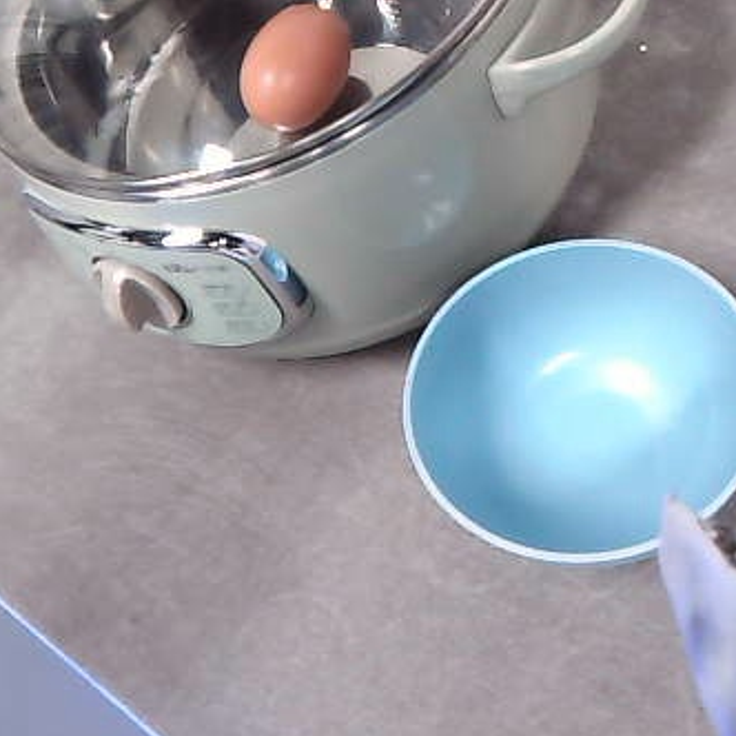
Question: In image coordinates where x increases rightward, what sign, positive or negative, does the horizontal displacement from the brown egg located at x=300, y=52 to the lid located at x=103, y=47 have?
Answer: negative

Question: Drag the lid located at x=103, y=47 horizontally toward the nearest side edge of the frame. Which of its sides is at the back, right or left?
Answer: right

